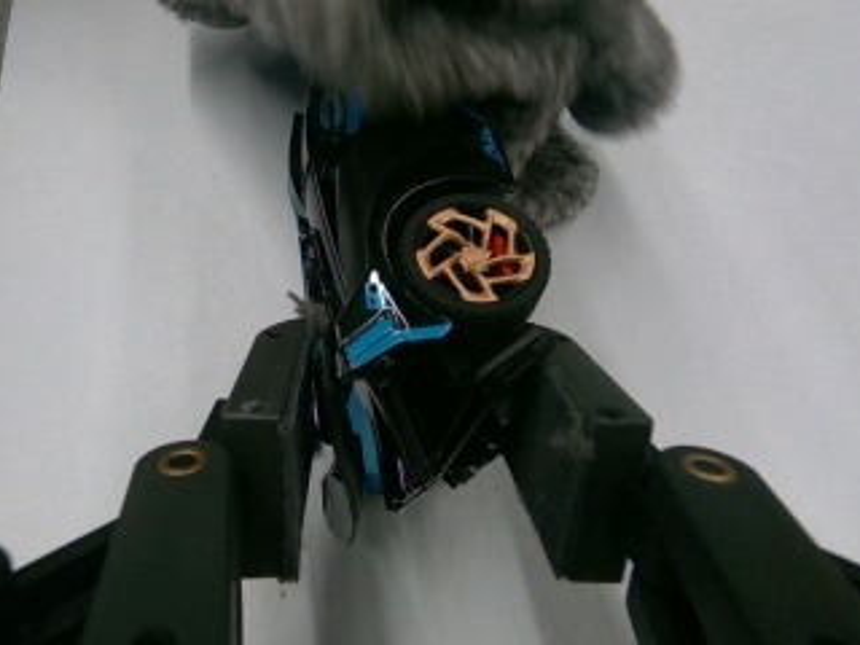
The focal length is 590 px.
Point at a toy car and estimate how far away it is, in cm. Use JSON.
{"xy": [425, 256], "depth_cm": 8.0}
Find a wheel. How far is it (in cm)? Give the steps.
Location: (468, 253)
Opposite edges: (411, 218), (538, 299)
Apparent size = sqrt((538 - 411)^2 + (299 - 218)^2) = 151 px
Actual size: about 2.1 cm
Depth = focal length * actual size / apparent size = 590 * 2.1 / 151 = 8.2 cm
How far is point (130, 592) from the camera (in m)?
0.050
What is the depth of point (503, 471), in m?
0.134
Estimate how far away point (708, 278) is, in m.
0.165
